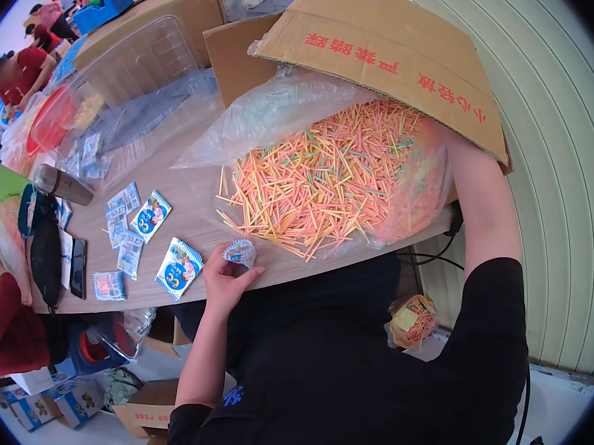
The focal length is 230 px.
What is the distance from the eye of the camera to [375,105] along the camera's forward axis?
44.6cm

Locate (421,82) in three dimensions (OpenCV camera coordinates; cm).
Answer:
(17.0, -18.7, 23.2)

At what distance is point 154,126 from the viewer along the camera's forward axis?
18.11 inches

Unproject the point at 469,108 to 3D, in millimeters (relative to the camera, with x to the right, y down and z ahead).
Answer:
(253, -165, 232)

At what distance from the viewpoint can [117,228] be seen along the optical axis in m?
0.419

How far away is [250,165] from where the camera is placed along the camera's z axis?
1.432 ft

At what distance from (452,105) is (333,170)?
0.849 ft

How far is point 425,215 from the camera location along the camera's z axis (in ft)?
1.465

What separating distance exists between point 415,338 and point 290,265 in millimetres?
895

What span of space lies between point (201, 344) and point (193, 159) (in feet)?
1.096

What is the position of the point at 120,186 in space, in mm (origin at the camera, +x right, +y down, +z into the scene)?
(-430, -88, 432)

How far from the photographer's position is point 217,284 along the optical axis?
35.5cm

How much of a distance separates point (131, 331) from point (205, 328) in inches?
27.45

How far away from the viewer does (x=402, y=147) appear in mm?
447

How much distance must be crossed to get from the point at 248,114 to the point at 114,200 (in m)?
0.407

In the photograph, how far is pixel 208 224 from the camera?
0.428 m

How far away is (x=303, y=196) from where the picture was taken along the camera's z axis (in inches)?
17.25

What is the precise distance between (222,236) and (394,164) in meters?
0.386
